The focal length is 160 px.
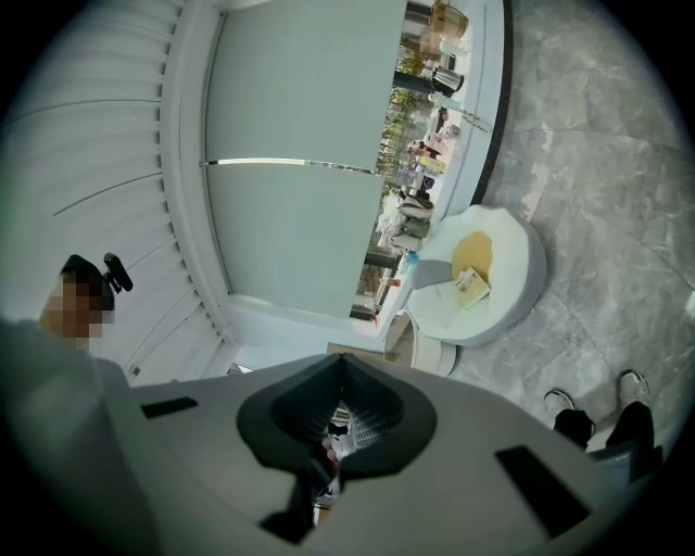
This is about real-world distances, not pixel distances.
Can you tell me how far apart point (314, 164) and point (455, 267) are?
134.5 centimetres

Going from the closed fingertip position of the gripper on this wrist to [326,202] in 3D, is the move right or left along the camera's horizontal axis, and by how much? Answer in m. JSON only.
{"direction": "left", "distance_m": 0.160}

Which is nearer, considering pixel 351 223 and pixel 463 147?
pixel 463 147

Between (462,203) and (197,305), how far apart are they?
333.0 cm

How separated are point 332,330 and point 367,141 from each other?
6.768ft

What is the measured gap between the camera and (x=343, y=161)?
3.761 ft

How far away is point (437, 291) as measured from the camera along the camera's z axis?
40.88 inches

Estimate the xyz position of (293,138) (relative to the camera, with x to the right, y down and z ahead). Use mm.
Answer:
(-417, -1119, 1058)

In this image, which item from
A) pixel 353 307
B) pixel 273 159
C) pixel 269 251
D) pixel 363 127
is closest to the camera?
pixel 363 127

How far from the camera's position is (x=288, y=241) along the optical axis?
1.623 m

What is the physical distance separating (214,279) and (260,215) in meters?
1.236

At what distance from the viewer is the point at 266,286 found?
2.033m

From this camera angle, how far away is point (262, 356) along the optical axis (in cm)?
294.7

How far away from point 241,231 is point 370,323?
78.44 inches

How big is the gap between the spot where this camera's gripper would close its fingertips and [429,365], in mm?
1153

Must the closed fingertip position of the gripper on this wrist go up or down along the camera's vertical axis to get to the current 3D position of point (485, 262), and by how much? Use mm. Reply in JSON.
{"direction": "up", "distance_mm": 129}

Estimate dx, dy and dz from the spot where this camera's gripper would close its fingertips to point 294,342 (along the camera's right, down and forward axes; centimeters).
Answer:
(-78.3, 98.3, 229.2)

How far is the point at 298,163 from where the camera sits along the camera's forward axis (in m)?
1.179

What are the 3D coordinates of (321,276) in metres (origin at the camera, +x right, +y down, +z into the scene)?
(-0.265, -0.002, 1.839)

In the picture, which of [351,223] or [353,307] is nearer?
[351,223]

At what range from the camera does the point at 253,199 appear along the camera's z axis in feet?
4.531

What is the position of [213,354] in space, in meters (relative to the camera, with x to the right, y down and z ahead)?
(-2.385, 1.413, 2.315)

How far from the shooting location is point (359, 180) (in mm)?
1225

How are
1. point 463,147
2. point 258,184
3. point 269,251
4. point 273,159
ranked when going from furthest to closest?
point 269,251, point 258,184, point 273,159, point 463,147

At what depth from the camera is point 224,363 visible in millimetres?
2475

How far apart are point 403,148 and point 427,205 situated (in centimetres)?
84.2
